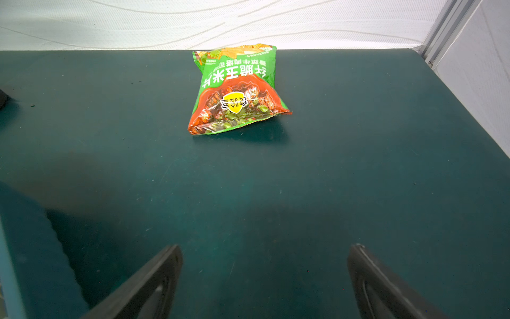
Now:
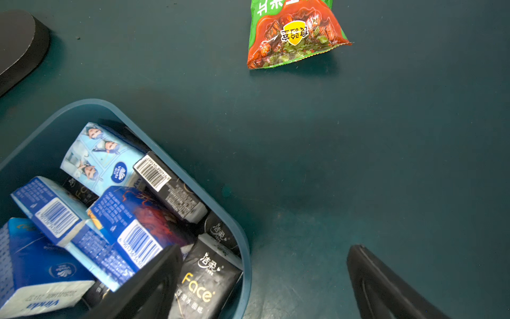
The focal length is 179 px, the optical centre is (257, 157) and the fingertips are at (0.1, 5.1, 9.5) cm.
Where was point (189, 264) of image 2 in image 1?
out of view
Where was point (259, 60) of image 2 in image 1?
[200, 126]
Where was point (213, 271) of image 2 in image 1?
out of view
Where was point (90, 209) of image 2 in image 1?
out of view
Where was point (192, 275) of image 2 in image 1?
out of view
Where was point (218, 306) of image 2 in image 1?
out of view
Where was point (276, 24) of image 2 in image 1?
[216, 95]
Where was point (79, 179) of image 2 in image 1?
out of view
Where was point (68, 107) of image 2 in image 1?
out of view
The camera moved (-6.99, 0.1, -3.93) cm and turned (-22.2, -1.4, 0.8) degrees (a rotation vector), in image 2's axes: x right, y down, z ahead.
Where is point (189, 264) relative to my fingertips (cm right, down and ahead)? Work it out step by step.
Same point in image 1: out of view, so can't triangulate
Depth by eye ≈ 14.5 cm
Right of the camera ≈ -5.5 cm
Down from the camera ≈ 8.1 cm
Offset = (right, down, depth) - fingertips = (-5.5, 8.1, 14.5) - (0.1, 5.1, 9.5) = (-5.6, 3.0, 5.0) cm
Between the fingers? no
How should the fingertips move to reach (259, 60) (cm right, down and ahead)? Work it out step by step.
Same point in image 1: (200, 126)
Lens distortion: small
Corrected for the turn = (200, 126) rotated by (22.2, 1.4, -0.8) degrees = (195, 47)
Shift in x = 195 - 259 = -64 px
Pixels from centre = 195 - 257 = -62 px
Depth = (focal length × move right - pixels from centre × move ahead) / shift = (179 × (-6.99) - (-62) × (-3.93)) / (-64) = (-1251.21 - 243.66) / (-64) = -1494.87 / (-64) = 23.4 cm
Right of the camera ≈ 0.3 cm
Down from the camera ≈ -11.9 cm
Offset = (right, down, depth) - fingertips = (0.3, -11.9, 23.4) - (0.1, 5.1, 9.5) = (0.2, -17.0, 13.9) cm
Between the fingers? no
